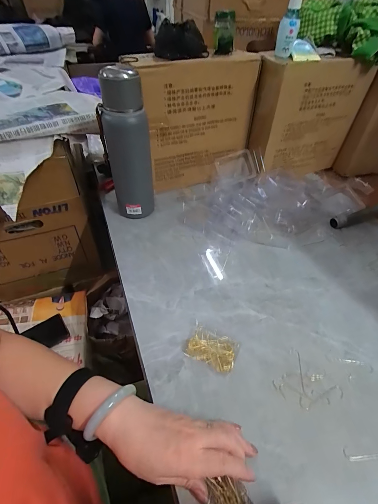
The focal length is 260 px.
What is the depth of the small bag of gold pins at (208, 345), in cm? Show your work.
Edge pixels: (187, 339), (234, 365)
True size ≈ 7.6 cm
Size in the image = √((234 - 187)² + (365 - 339)²) = 54 px
Depth = focal length × true size / size in the image = 260 × 7.6 / 54 = 36.6 cm
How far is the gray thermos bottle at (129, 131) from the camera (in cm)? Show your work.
Edge pixels: (113, 64), (139, 218)
True size ≈ 31.0 cm
Size in the image = √((139 - 113)² + (218 - 64)²) = 156 px
Depth = focal length × true size / size in the image = 260 × 31.0 / 156 = 51.7 cm
